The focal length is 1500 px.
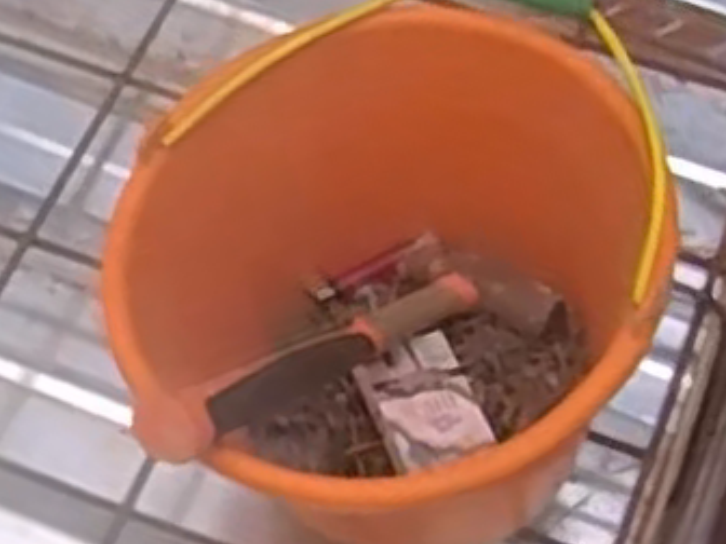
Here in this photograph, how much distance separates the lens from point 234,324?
3.224 ft

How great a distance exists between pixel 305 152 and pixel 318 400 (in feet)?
0.49

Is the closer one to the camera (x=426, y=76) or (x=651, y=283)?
(x=651, y=283)

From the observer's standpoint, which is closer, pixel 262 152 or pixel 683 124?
pixel 262 152

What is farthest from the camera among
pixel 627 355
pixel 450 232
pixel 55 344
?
pixel 55 344

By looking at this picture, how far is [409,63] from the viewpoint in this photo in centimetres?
85.4

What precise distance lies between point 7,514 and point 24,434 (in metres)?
0.12

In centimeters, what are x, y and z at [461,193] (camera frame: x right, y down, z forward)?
(5.9, -4.8, 90.4)

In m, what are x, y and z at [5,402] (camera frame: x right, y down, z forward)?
(-0.255, 0.093, 1.086)

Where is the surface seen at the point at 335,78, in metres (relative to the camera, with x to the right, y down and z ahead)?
(-0.015, -0.111, 0.868)

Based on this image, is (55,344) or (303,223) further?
(55,344)

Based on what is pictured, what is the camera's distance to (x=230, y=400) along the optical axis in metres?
0.74

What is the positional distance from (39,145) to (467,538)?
454mm

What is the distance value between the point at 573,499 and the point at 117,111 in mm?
441

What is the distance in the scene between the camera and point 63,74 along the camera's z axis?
3.747ft

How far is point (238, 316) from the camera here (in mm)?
980

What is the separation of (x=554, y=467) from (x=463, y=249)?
0.486ft

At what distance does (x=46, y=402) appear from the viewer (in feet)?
3.56

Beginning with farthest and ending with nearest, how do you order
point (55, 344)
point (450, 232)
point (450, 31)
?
1. point (55, 344)
2. point (450, 232)
3. point (450, 31)

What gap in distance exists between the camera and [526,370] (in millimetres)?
911

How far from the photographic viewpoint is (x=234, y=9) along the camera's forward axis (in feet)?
4.05

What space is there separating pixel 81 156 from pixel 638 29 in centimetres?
43.1

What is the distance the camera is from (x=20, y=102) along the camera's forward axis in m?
1.14
